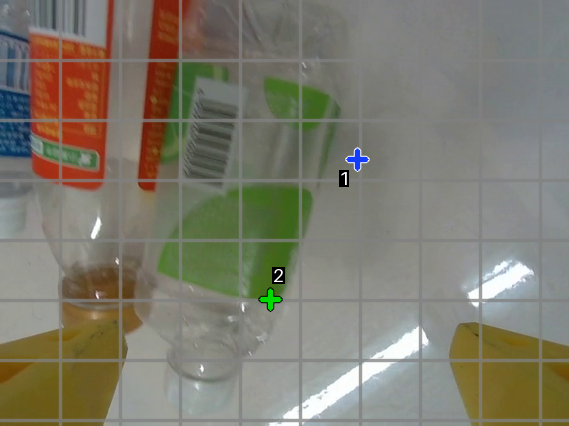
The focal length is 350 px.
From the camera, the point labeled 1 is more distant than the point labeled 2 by 1.3 inches.
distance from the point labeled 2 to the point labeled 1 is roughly 2.9 inches
